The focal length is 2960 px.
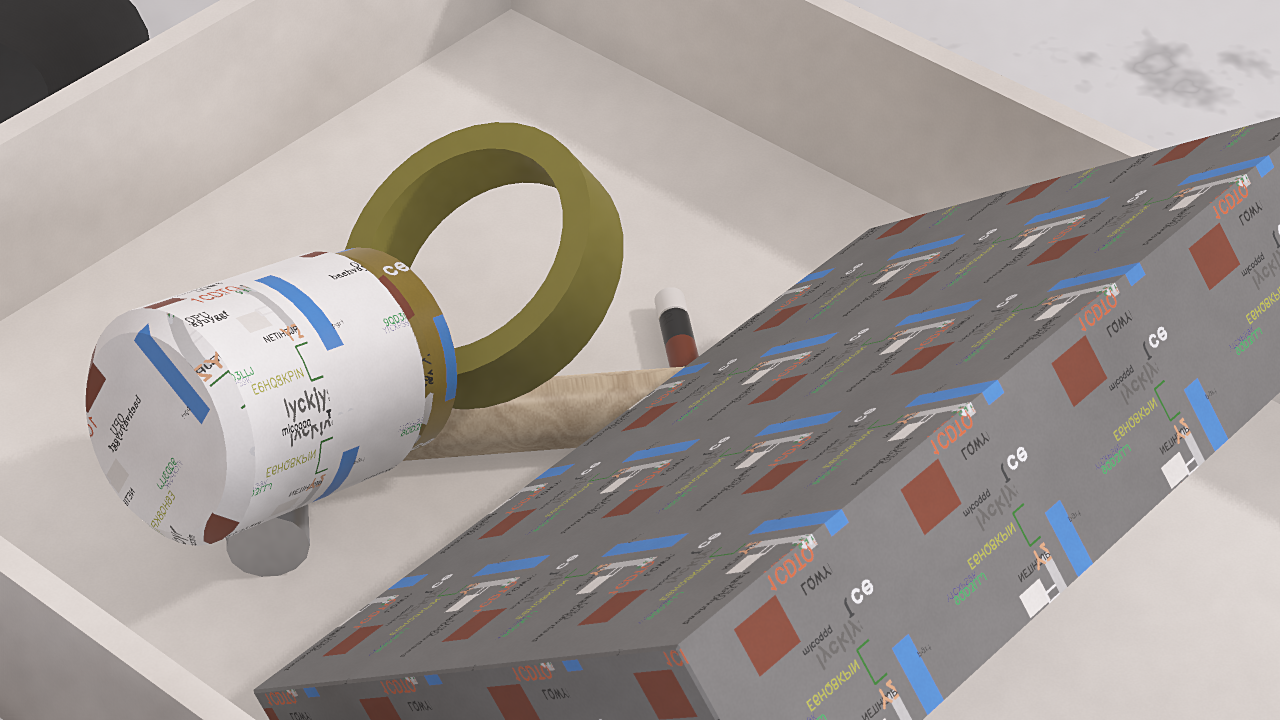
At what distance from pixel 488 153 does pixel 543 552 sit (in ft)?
0.672

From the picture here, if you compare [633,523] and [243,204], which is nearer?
[633,523]

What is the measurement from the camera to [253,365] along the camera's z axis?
88.6 centimetres

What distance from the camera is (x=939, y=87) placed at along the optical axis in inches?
42.21

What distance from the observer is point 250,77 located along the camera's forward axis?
3.654 feet

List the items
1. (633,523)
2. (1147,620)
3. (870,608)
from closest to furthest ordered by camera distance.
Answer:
(870,608), (633,523), (1147,620)

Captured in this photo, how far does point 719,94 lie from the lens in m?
1.158

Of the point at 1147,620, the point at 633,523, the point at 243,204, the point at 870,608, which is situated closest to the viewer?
the point at 870,608

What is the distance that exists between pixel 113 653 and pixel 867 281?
27.3 cm

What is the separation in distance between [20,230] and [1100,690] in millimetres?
414

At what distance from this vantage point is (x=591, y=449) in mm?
933

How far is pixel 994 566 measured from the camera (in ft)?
2.496

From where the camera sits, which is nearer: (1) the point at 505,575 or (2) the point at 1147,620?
(1) the point at 505,575

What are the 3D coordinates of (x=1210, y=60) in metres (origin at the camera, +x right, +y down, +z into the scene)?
(0.231, -0.121, 1.199)

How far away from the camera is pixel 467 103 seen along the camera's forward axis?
46.06 inches

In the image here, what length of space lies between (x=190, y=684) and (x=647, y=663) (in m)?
0.180

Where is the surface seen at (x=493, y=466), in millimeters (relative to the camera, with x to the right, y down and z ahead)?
(-50, 36, 1010)

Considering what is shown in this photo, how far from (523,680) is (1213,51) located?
0.561 meters

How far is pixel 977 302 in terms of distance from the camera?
85.7 centimetres

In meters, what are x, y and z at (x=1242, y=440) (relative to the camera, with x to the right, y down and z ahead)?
(0.208, 0.028, 1.021)

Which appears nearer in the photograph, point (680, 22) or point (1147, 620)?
point (1147, 620)

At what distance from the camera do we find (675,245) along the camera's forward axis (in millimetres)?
1102

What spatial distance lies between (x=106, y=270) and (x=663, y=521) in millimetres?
355
